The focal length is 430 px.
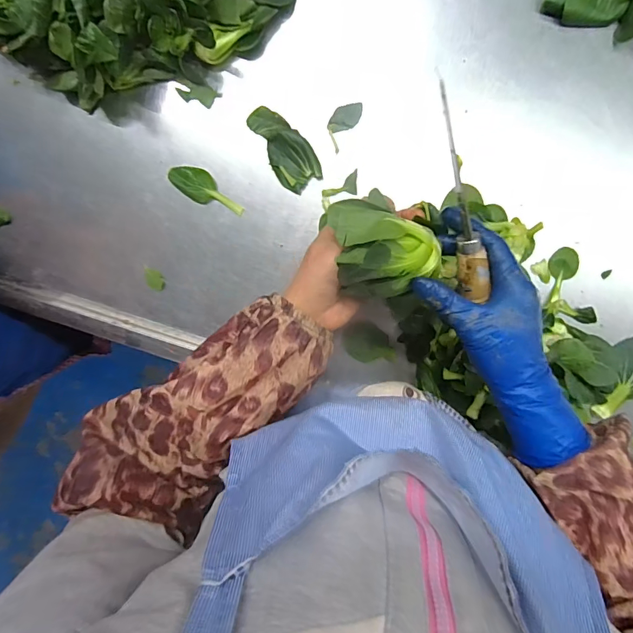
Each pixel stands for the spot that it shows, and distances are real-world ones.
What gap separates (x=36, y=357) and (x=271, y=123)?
17.47 inches

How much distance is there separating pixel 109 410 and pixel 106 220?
0.239 metres

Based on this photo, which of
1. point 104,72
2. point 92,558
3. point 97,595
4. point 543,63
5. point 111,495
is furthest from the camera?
point 104,72

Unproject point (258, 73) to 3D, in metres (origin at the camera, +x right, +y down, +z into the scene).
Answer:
(-0.064, -0.273, 0.465)

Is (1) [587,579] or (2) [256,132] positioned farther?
(2) [256,132]

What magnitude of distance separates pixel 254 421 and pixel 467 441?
0.154 meters

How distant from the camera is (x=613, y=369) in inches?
16.57

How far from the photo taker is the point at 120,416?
347mm

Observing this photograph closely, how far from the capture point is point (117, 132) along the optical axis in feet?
1.555

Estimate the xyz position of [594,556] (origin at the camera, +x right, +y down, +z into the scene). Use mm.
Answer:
(186, 159, 284)

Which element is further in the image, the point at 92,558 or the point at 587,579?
the point at 92,558

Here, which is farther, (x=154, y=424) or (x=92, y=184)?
(x=92, y=184)

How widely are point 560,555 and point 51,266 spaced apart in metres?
0.550

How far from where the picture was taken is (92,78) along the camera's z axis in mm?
425

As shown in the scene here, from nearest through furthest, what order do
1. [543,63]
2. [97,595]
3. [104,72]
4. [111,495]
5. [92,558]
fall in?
[97,595] < [92,558] < [111,495] < [543,63] < [104,72]

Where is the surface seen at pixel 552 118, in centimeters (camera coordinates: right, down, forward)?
(23.9, -20.1, 40.8)

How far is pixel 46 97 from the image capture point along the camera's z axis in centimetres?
47.6

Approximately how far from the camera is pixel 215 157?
0.464 meters

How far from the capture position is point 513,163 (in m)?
0.419

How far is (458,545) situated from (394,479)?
61 mm

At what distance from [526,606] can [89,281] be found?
1.636ft

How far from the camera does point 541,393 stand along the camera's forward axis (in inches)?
11.92

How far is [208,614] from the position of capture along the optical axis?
0.623ft
